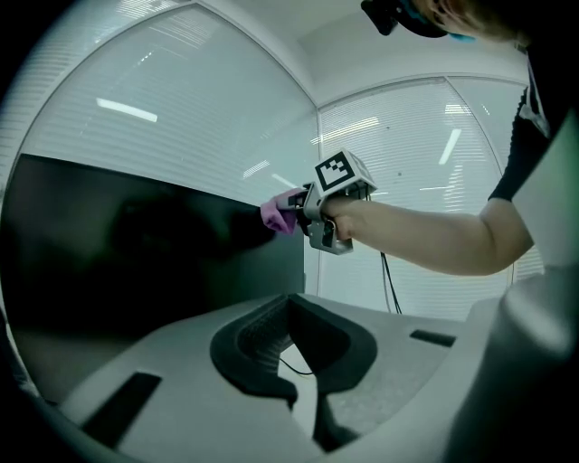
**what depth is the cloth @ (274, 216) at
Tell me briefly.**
Looks like 293mm.

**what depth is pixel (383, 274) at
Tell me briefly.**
Looks like 649mm.

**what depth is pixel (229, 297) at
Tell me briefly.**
Looks like 211mm.

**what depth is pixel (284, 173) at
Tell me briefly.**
Looks like 614mm.

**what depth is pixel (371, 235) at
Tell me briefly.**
Looks like 183mm.

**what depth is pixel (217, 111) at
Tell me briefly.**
Looks like 340mm.

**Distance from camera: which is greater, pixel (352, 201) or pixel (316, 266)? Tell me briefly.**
Pixel (316, 266) is the farther one.

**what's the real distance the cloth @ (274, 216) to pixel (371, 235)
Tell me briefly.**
Straight line: 192mm.

